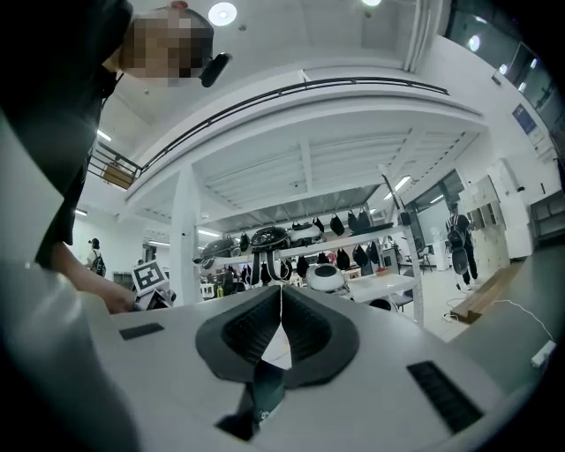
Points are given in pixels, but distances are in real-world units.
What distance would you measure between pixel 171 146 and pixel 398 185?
17.172 ft

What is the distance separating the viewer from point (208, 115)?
273.2 centimetres

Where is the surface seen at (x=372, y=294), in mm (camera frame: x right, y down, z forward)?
(612, 486, 759)

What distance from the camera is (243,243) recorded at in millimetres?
1626

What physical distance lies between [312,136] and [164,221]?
424.9 cm

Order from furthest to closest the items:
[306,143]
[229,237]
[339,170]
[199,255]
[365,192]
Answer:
[339,170]
[229,237]
[306,143]
[199,255]
[365,192]

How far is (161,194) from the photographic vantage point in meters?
1.830

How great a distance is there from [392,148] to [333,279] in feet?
8.355

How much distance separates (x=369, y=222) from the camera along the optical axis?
1392 millimetres

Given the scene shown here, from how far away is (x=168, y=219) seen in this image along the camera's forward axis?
3.254 meters

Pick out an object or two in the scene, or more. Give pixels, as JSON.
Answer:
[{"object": "ceiling lamps", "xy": [222, 11]}]

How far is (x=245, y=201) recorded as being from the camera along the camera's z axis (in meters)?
3.175

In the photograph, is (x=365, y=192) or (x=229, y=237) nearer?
(x=365, y=192)

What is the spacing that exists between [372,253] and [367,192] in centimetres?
69.5

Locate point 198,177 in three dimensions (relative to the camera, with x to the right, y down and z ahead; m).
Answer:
(-1.093, -0.605, 1.502)

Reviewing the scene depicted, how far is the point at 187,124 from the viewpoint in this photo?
2.775 meters

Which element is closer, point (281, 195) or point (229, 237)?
point (229, 237)

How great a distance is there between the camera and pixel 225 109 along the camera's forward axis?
1861 mm
